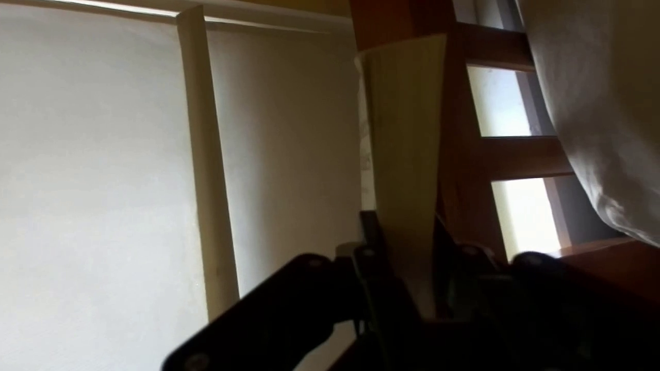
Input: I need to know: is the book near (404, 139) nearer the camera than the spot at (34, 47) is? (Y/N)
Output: Y
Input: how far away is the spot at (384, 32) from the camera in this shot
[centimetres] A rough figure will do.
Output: 27 centimetres
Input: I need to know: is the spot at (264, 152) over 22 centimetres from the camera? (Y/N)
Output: Y
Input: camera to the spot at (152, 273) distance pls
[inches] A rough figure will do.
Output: 10 inches
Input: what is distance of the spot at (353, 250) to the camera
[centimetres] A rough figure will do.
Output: 14 centimetres
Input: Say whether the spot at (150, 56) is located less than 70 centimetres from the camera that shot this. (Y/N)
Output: Y
